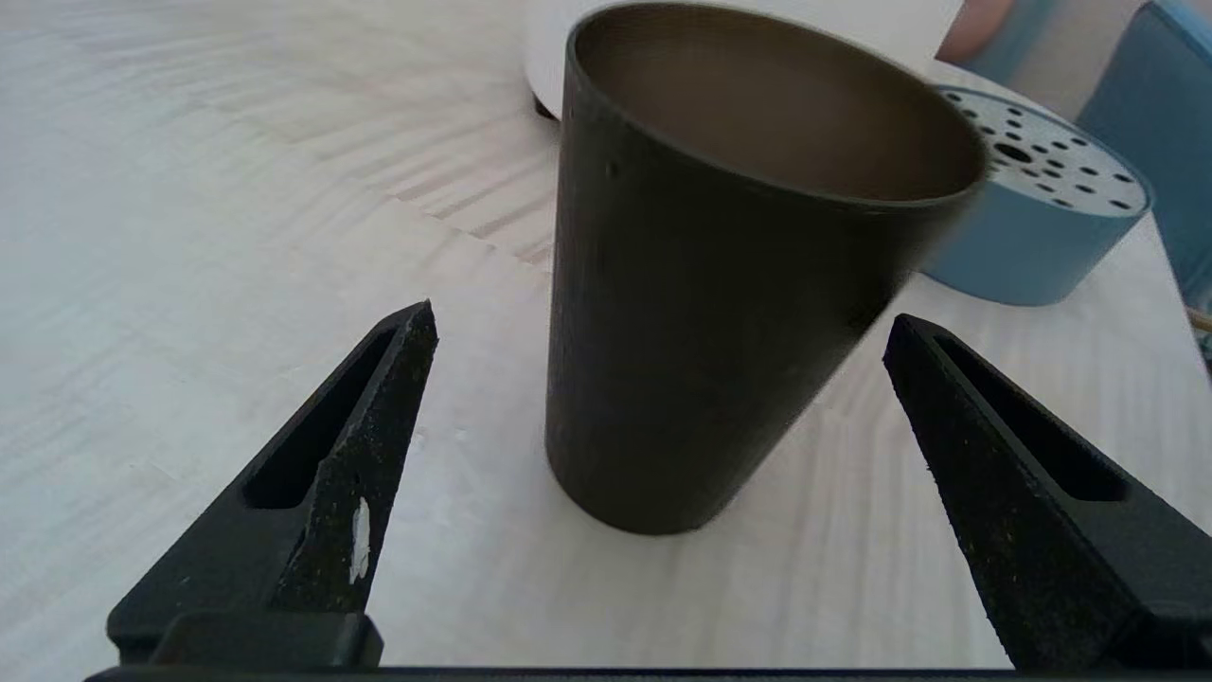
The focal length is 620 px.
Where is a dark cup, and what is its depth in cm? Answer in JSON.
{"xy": [776, 254], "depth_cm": 10.0}
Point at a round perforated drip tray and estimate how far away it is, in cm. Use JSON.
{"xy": [1054, 164], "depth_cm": 29.3}
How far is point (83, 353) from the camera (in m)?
0.19
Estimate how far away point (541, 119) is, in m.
0.35
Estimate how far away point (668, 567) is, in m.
0.17
